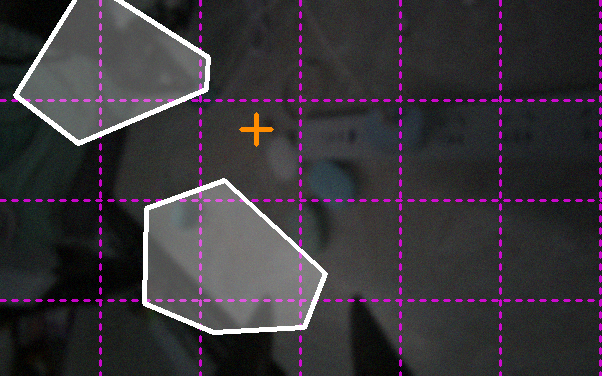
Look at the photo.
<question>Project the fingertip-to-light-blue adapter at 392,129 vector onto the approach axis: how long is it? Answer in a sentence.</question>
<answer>The light-blue adapter at 392,129 lies ahead of the gripper tips, along the gripper axis, by 105 mm.</answer>
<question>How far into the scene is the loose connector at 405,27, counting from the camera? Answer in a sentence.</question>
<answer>The range from the camera to the loose connector at 405,27 is 237 mm.</answer>
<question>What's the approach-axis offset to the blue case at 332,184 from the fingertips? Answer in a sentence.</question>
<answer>Projected onto the approach axis, the distance from the fingertips to the blue case at 332,184 comes to 150 mm.</answer>
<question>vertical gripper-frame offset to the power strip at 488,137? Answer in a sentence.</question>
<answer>For the arm to point straight at the power strip at 488,137, its up/down shift in the gripper's own frame is 44 mm up.</answer>
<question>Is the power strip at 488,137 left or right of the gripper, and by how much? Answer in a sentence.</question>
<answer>Compared with the fingertips, the power strip at 488,137 sits off to the side by 147 mm right.</answer>
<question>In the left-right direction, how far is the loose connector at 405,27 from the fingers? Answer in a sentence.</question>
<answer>The side offset from the fingertips to the loose connector at 405,27 works out to 108 mm right.</answer>
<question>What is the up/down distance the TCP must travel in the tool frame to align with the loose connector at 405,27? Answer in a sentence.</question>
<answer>In the tool frame, the up-or-down offset from the tool line to the loose connector at 405,27 is 130 mm up.</answer>
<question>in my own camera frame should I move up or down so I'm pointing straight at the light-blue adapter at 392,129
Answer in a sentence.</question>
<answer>Aiming the end effector at the light-blue adapter at 392,129 requires, in the camera image, a move up.</answer>
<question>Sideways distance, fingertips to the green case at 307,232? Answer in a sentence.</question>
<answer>Lining my fingers up with the green case at 307,232 takes a sideways move of 1 mm left.</answer>
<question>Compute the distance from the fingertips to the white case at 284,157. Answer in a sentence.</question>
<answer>The white case at 284,157 lies roughly 196 mm from the fingertips.</answer>
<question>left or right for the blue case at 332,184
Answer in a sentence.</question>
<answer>Relative to the end effector, the blue case at 332,184 falls on the right.</answer>
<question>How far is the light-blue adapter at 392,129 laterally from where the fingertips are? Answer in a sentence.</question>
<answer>Compared with the fingertips, the light-blue adapter at 392,129 sits off to the side by 66 mm right.</answer>
